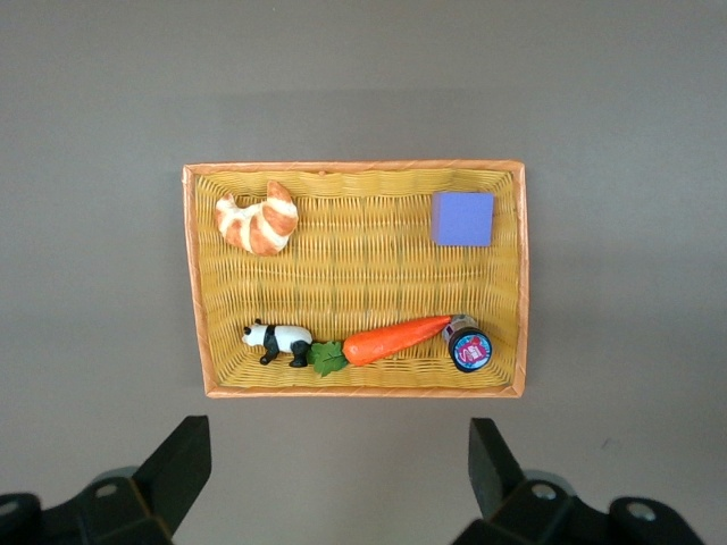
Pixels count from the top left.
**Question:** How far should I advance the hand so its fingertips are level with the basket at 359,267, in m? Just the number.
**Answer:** 0.417

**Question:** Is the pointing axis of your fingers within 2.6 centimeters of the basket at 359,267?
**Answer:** Nope

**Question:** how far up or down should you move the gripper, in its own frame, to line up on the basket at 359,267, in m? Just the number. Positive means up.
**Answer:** 0.039

